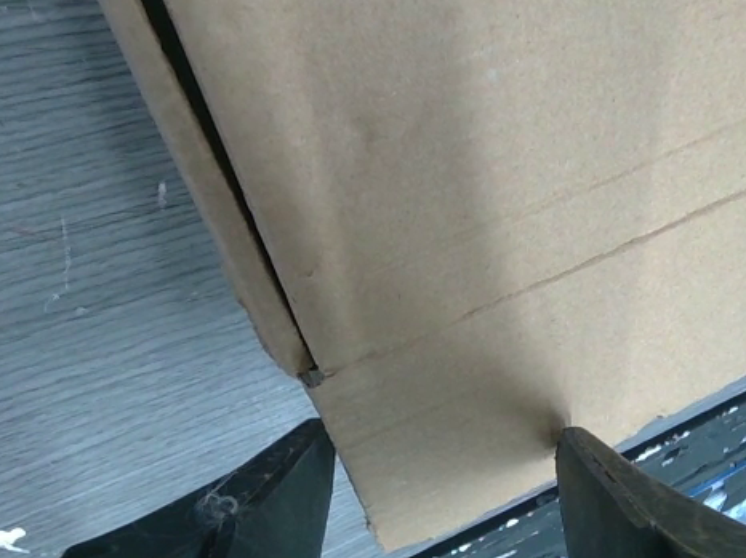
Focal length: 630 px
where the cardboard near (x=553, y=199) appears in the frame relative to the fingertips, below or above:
Above.
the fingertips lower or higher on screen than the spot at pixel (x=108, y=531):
Higher.
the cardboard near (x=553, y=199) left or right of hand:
Right.
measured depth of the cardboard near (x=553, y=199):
12 cm.
